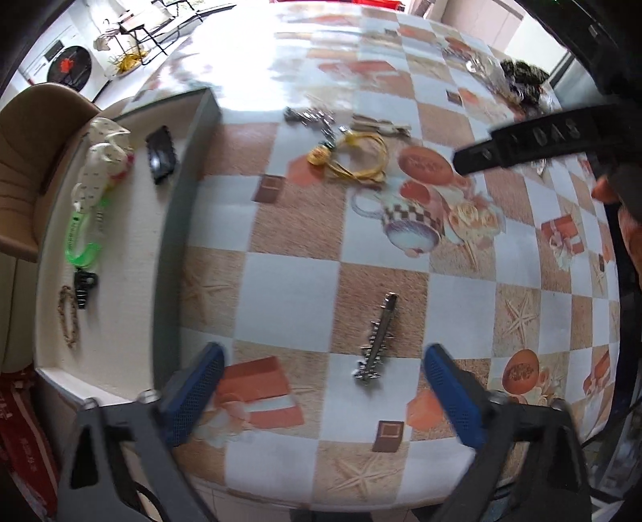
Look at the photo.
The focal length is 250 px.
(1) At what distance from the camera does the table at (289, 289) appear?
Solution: Close to 16.7 cm.
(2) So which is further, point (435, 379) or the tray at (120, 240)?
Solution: the tray at (120, 240)
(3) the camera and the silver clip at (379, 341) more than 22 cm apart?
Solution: No.
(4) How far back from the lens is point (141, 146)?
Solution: Roughly 18.6 cm from the viewpoint.
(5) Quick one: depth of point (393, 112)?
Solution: 20.1 cm, roughly.
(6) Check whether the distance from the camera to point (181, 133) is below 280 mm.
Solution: Yes.
